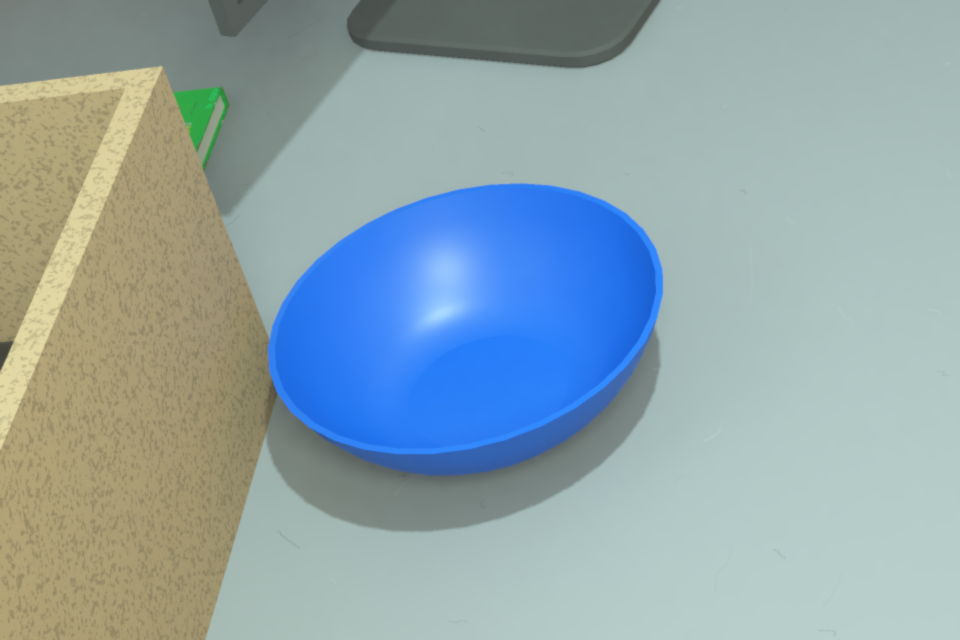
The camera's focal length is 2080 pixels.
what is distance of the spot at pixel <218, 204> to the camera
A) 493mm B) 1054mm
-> B
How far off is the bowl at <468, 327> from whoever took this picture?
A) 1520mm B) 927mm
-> B
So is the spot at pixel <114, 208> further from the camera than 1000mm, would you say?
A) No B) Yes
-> A
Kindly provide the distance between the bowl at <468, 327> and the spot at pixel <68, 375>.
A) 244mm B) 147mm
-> A
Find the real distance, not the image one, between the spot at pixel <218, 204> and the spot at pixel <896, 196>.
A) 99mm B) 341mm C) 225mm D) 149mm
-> B
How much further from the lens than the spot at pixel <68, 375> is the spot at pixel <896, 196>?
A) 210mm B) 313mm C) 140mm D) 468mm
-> A
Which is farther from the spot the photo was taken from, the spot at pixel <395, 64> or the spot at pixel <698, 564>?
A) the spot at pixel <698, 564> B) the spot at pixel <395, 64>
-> B
